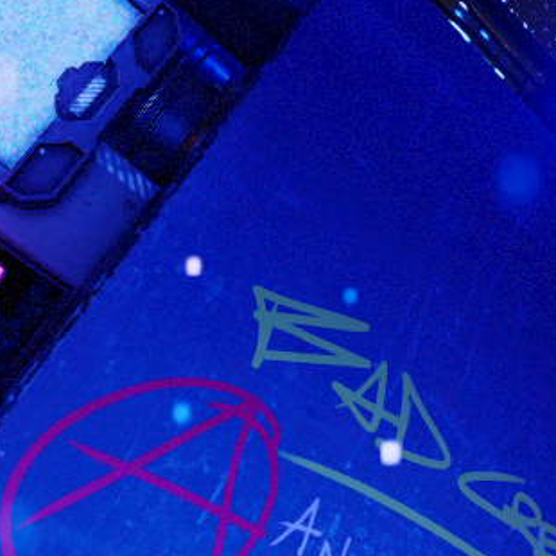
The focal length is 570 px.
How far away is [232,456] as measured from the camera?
11.5ft

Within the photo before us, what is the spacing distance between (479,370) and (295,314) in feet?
5.76

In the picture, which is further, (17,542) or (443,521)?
(443,521)

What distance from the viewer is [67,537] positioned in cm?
295

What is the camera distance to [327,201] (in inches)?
174

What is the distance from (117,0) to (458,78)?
3.14 metres

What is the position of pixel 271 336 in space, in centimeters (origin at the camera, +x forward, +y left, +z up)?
(387, 4, -41)

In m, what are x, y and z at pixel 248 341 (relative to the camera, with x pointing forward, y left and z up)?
(3.78, 0.20, -0.44)

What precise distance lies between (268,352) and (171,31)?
2150mm

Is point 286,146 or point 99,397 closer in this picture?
point 99,397

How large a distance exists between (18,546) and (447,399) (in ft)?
10.3

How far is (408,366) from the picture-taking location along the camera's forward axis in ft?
14.2

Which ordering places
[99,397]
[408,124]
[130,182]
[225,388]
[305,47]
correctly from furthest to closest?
1. [408,124]
2. [305,47]
3. [130,182]
4. [225,388]
5. [99,397]

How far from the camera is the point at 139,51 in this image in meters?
3.78

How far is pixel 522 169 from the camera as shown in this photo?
5.61 m

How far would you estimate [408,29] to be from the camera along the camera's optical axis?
17.6ft

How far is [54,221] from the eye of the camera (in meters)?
3.71

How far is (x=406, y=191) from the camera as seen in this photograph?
482 cm

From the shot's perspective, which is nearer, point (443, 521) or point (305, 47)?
point (443, 521)

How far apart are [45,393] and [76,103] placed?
1.75 metres

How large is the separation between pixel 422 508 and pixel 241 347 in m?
1.82

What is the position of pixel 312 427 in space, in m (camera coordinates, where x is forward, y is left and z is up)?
(3.82, -0.24, -1.03)

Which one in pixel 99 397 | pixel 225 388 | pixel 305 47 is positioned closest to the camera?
pixel 99 397
